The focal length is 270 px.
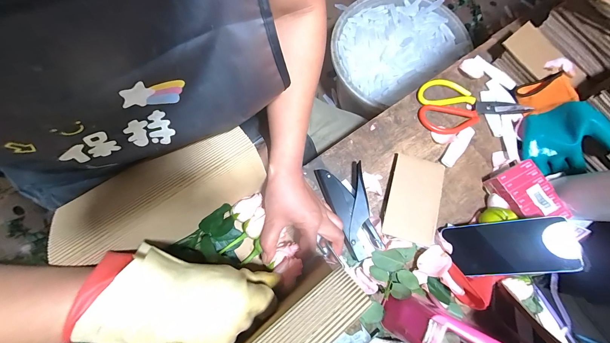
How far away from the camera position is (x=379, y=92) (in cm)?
101.1

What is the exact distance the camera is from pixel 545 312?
15.94 inches

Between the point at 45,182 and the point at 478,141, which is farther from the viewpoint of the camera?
the point at 478,141

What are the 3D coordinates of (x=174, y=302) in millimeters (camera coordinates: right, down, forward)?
(-114, 114, 233)

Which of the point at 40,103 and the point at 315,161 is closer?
the point at 40,103

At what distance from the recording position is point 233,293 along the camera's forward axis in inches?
10.00

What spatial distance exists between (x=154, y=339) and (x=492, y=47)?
707mm

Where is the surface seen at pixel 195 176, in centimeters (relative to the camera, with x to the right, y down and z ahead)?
(-11.3, 0.5, 27.3)

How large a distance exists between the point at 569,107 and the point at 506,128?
9.0 centimetres

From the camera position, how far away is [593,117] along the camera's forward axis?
0.421 meters

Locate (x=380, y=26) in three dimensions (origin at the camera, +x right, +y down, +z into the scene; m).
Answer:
(0.315, -0.602, 1.104)

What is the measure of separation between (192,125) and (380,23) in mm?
1123

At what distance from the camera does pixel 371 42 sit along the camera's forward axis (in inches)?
41.56

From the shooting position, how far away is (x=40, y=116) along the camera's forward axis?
0.531 ft

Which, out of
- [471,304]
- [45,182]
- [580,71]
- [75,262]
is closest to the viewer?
[75,262]

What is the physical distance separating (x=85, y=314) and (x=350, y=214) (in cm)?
32.2

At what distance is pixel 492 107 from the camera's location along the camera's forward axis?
488 millimetres

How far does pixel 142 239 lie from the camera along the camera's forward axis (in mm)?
273

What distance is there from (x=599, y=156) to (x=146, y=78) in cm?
66.1

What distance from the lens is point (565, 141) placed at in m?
0.437

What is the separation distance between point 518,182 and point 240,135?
44.8cm

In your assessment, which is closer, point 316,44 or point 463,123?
point 316,44

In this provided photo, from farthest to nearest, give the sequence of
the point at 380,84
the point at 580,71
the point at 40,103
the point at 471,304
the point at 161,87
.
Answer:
the point at 380,84
the point at 580,71
the point at 471,304
the point at 161,87
the point at 40,103
